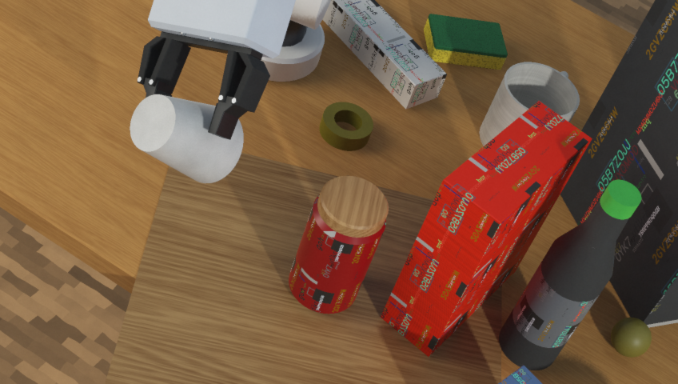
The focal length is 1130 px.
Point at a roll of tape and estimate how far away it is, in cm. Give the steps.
Position in the image: (343, 135)
Endpoints: (321, 118), (370, 134)
Span in the image = √((370 - 321)² + (134 - 118)²) = 52 px
Physical span ≈ 5.6 cm
Distance = focal length × physical span / span in the image = 1130 × 5.6 / 52 = 121.7 cm
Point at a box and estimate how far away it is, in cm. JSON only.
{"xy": [483, 226], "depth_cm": 95.2}
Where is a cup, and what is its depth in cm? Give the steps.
Position in the image: (185, 138)
Endpoints: (138, 105), (237, 161)
Span in the image = √((237 - 138)² + (161 - 105)²) = 114 px
Physical span ≈ 10.2 cm
Distance = focal length × physical span / span in the image = 1130 × 10.2 / 114 = 101.1 cm
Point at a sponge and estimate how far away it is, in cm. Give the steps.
Position in the image: (464, 42)
Endpoints: (425, 36), (505, 47)
Span in the image = √((505 - 425)² + (47 - 36)²) = 81 px
Physical span ≈ 9.9 cm
Distance = focal length × physical span / span in the image = 1130 × 9.9 / 81 = 138.1 cm
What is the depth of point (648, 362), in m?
1.15
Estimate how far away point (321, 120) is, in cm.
126.7
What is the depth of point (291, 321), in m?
1.07
